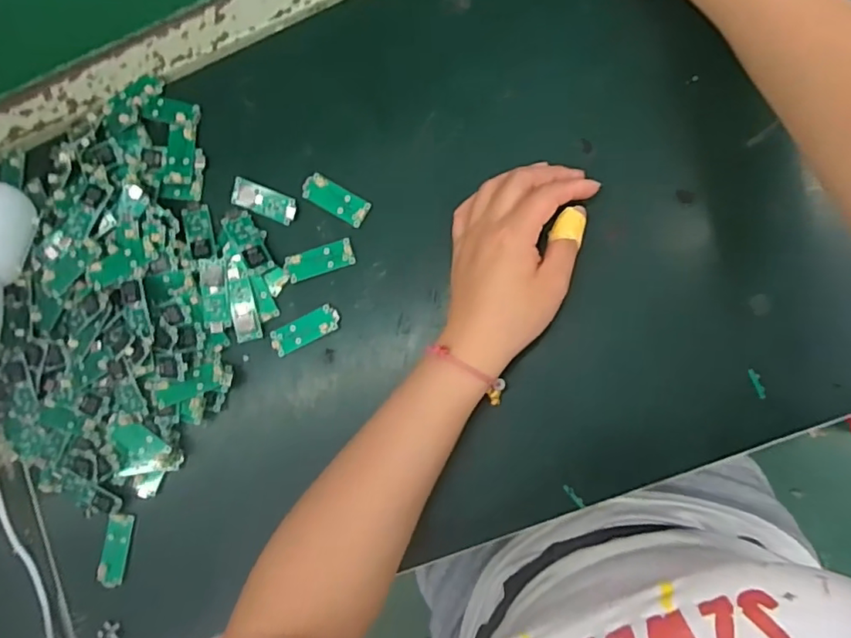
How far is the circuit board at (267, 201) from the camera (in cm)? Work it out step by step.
Endpoints: (233, 189), (295, 214)
Real size ≈ 5.0 cm
Size in the image = √((295 − 233)² + (214 − 189)²) = 67 px
Focal length ≈ 570 px
Distance = focal length × real size / size in the image = 570 × 5.0 / 67 = 42.5 cm
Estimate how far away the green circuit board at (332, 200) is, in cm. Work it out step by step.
Endpoints: (304, 181), (365, 217)
Real size ≈ 5.1 cm
Size in the image = √((365 − 304)² + (217 − 181)²) = 71 px
Distance = focal length × real size / size in the image = 570 × 5.1 / 71 = 40.9 cm
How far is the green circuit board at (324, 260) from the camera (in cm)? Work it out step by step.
Endpoints: (285, 272), (352, 250)
Real size ≈ 5.1 cm
Size in the image = √((352 − 285)² + (272 − 250)²) = 71 px
Distance = focal length × real size / size in the image = 570 × 5.1 / 71 = 40.9 cm
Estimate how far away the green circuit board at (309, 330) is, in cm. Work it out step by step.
Endpoints: (271, 347), (338, 313)
Real size ≈ 5.3 cm
Size in the image = √((338 − 271)² + (347 − 313)²) = 75 px
Distance = focal length × real size / size in the image = 570 × 5.3 / 75 = 40.3 cm
